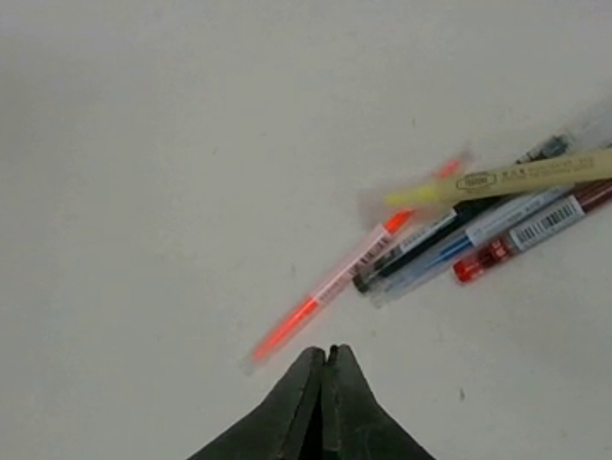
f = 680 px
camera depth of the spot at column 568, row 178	0.260 m
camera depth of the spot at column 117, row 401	0.382 m
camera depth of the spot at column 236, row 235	0.365 m
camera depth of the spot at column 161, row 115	0.421 m
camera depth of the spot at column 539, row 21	0.302 m
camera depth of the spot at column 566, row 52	0.291 m
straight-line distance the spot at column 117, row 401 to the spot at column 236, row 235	0.118 m
